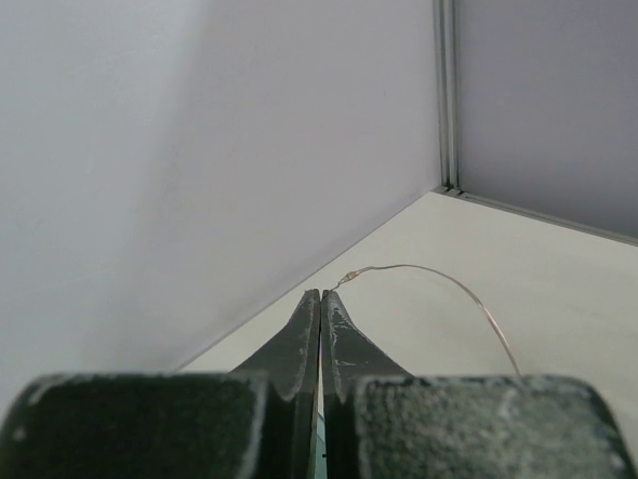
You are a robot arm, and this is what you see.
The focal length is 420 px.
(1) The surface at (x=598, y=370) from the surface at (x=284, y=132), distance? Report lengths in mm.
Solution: I'd say 483 mm.
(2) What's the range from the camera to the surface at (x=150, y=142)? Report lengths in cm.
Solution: Approximately 48.5 cm.
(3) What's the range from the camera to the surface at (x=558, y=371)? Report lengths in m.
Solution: It's 0.455 m away.
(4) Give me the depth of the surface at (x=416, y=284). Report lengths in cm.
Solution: 62.0 cm from the camera.
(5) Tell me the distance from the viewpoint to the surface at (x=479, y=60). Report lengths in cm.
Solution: Its depth is about 73.4 cm.
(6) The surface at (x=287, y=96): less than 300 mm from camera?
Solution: nope
